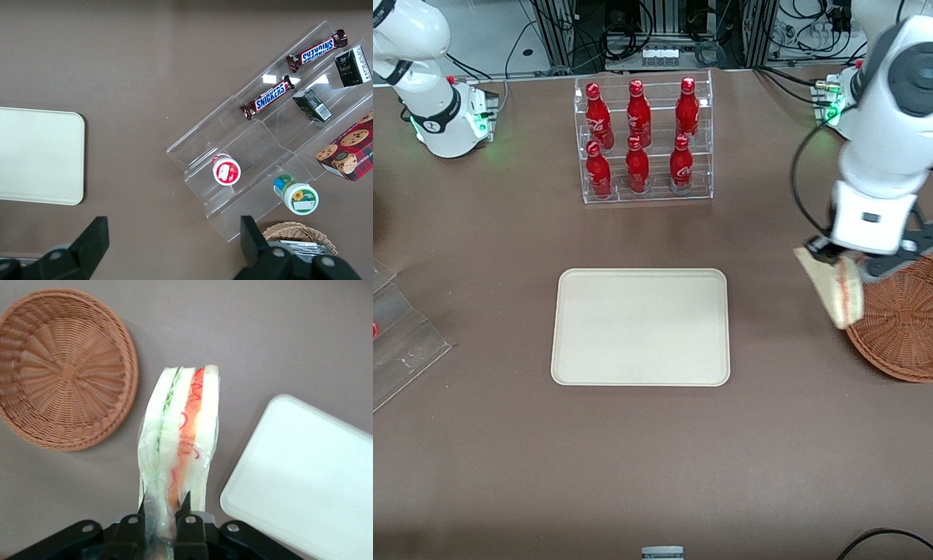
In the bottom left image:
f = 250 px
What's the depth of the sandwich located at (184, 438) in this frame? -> Approx. 16.1 cm
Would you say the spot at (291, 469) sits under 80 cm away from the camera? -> Yes
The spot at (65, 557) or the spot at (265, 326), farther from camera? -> The spot at (265, 326)
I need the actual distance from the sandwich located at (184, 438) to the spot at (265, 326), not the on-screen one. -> Approx. 39.8 cm
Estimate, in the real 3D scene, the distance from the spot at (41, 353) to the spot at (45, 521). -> Approx. 35.8 cm
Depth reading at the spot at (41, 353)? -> Approx. 50.2 cm
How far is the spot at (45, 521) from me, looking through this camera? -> Approx. 55.7 cm
